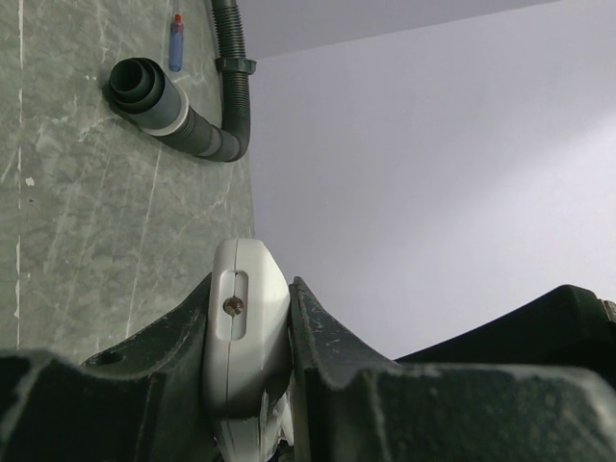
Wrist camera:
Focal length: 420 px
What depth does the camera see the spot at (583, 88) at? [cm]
In this image, the depth of the spot at (583, 88) is roughly 84.8 cm.
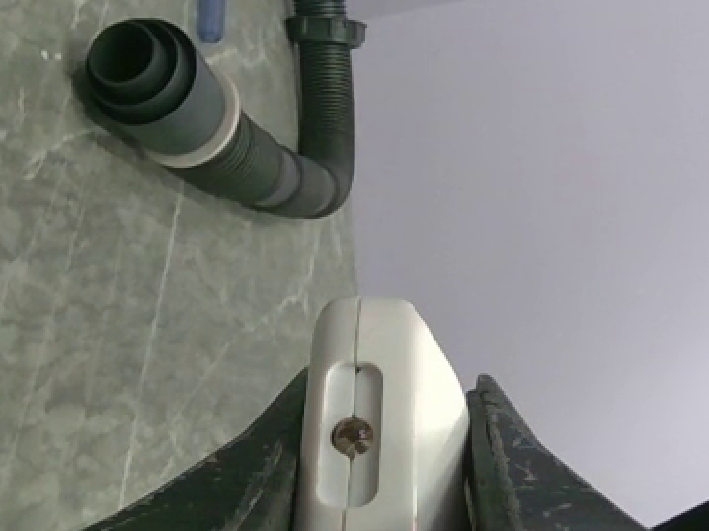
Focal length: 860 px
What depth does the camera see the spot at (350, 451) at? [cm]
In this image, the depth of the spot at (350, 451) is roughly 10.0 cm.
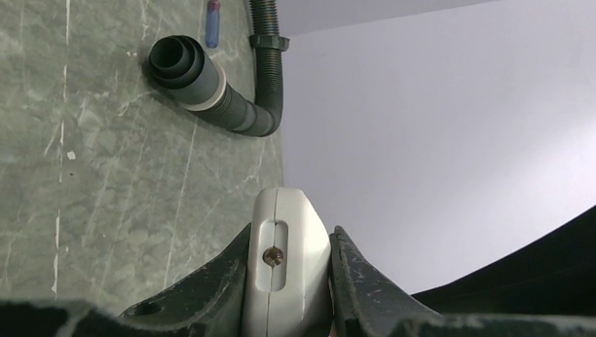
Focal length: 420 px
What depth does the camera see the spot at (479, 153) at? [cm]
In this image, the depth of the spot at (479, 153) is roughly 83.5 cm.
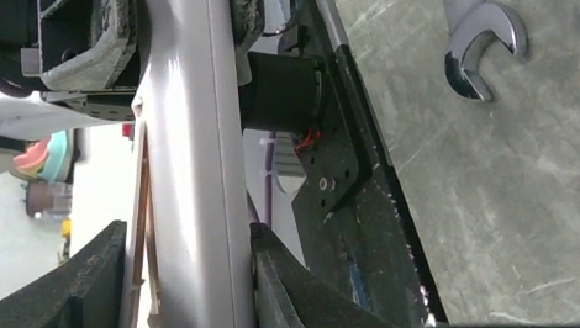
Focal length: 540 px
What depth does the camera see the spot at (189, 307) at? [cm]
In this image, the depth of the spot at (189, 307) is roughly 10.9 cm.
